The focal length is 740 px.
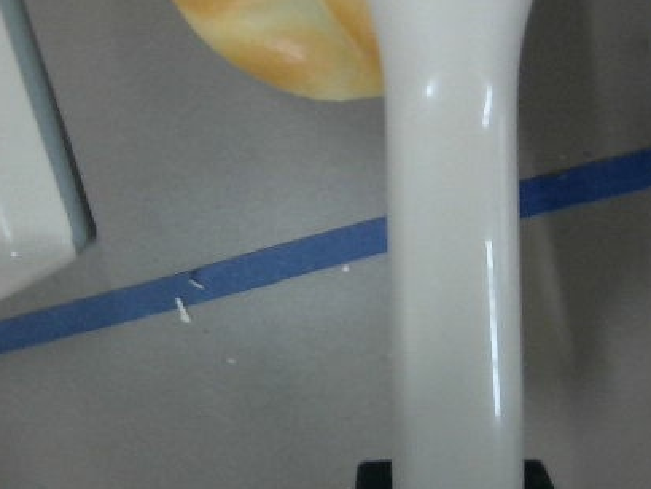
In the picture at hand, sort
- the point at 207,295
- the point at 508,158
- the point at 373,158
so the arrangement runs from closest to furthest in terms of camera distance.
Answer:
the point at 508,158
the point at 373,158
the point at 207,295

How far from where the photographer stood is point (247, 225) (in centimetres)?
20.4

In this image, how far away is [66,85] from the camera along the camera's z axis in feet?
0.659

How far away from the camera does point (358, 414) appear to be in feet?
0.702

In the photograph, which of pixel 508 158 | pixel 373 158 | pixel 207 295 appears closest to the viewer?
pixel 508 158

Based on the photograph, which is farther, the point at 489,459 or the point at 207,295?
the point at 207,295

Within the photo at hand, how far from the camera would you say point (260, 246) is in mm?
205

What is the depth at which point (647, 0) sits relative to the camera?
0.168m

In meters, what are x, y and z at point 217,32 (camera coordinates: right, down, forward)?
(-0.024, -0.048, 0.170)

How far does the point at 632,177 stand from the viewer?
0.180 m

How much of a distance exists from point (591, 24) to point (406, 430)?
0.355 ft

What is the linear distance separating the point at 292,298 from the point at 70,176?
69mm

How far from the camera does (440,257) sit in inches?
4.76

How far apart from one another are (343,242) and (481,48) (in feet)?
0.298

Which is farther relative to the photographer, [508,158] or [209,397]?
[209,397]

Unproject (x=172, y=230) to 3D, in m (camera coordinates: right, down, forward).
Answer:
(-0.042, -0.004, 0.208)

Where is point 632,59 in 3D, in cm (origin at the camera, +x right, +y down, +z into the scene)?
(7.4, -4.5, 17.2)

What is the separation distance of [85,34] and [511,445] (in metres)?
0.147

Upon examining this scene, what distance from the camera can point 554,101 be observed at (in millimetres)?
178

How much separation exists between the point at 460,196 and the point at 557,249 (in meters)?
0.080

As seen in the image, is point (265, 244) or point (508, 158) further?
point (265, 244)

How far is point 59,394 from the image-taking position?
231 mm

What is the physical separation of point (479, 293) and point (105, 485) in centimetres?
16.4
